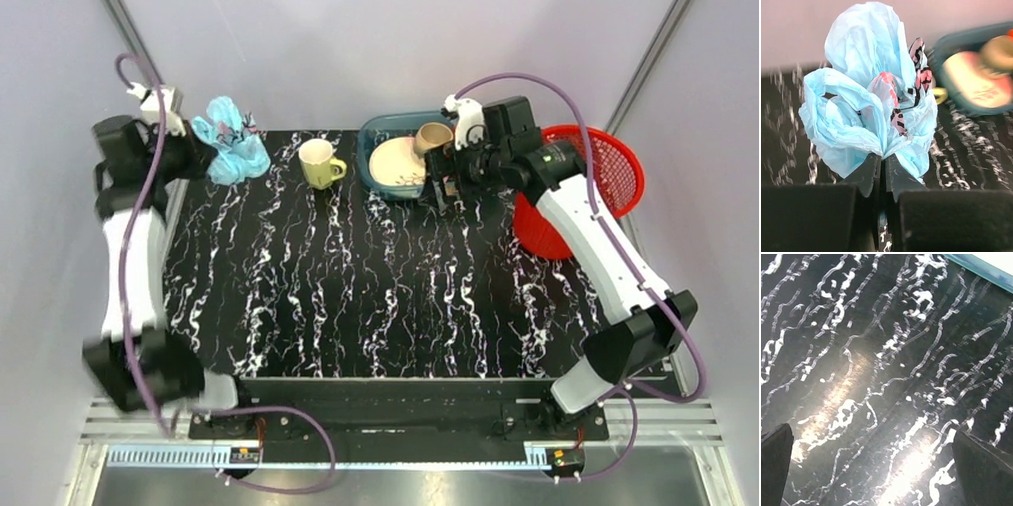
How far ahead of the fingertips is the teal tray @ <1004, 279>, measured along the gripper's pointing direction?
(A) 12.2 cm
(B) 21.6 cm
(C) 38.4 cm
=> B
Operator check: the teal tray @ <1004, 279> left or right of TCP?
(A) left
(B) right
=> B
